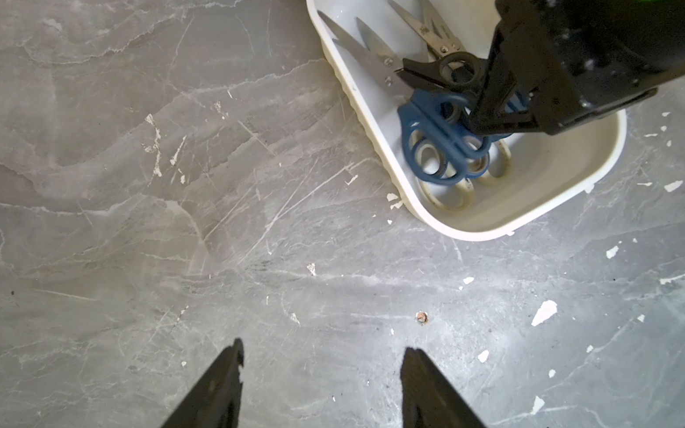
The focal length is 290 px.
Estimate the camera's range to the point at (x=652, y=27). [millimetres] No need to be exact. 114
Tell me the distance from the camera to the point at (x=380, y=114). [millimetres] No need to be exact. 277
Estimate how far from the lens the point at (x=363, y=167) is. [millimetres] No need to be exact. 274
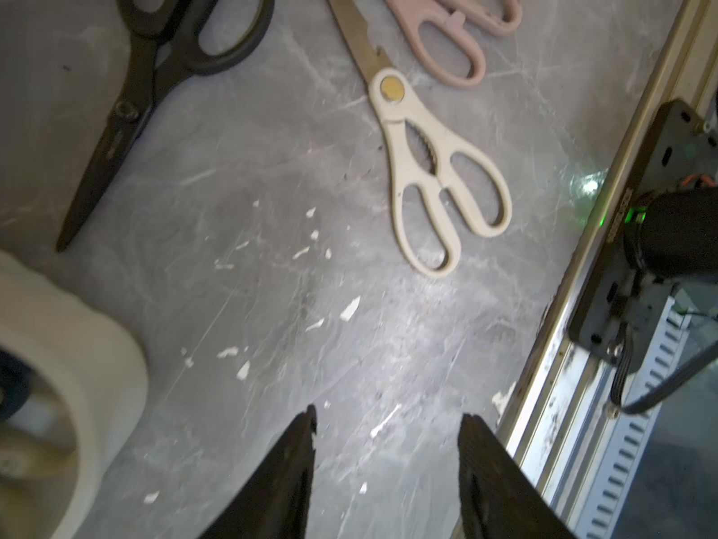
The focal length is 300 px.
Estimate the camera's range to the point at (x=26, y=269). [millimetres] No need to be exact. 161
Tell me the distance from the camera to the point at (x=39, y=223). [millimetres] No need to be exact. 161
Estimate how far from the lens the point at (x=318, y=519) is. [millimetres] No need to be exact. 195
